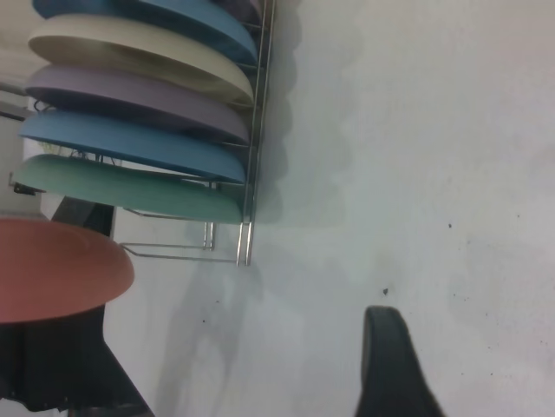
Between the spot at pixel (321, 135) and the spot at pixel (408, 89), what's closest to the camera?
The spot at pixel (408, 89)
Check which of the spot at pixel (215, 88) and the spot at pixel (14, 388) is farther from the camera.
The spot at pixel (14, 388)
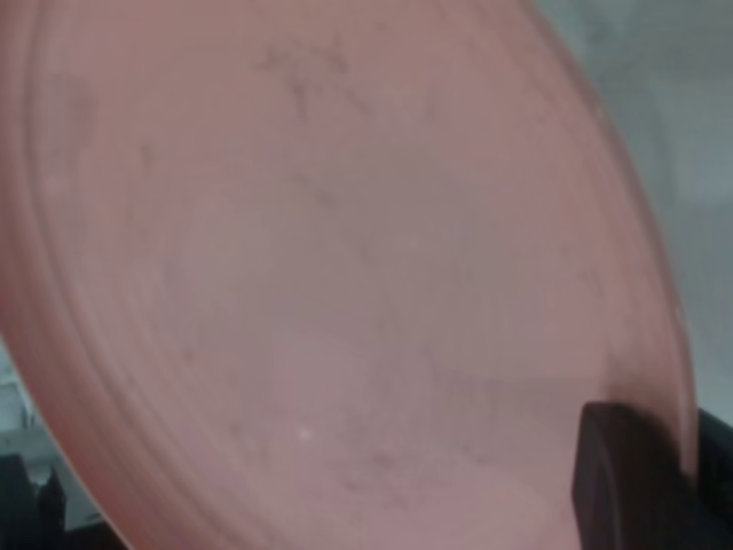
Between the spot at pixel (698, 455) and the spot at pixel (613, 49), what's closest to the camera?
The spot at pixel (698, 455)
